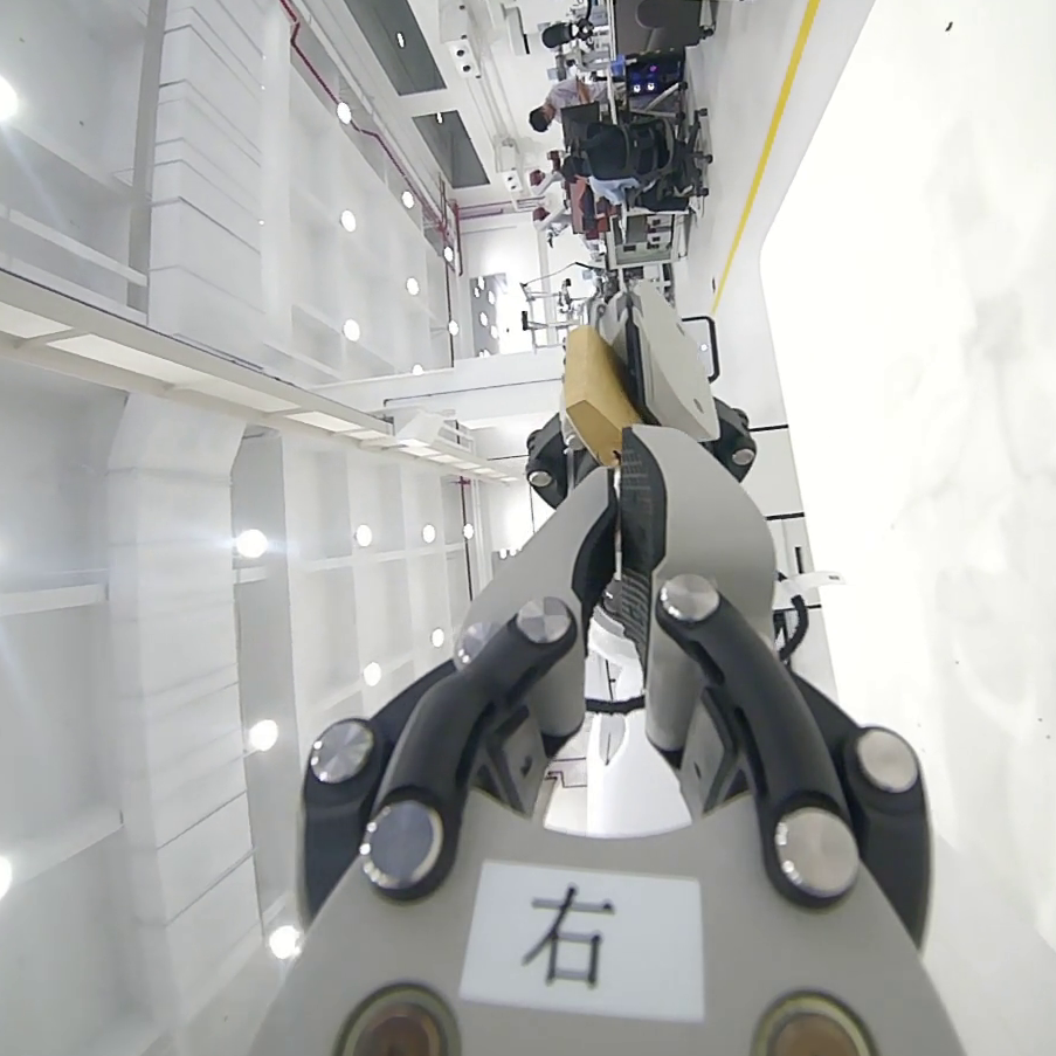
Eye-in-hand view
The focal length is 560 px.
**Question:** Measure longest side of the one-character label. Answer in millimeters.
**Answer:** Roughly 26 millimetres

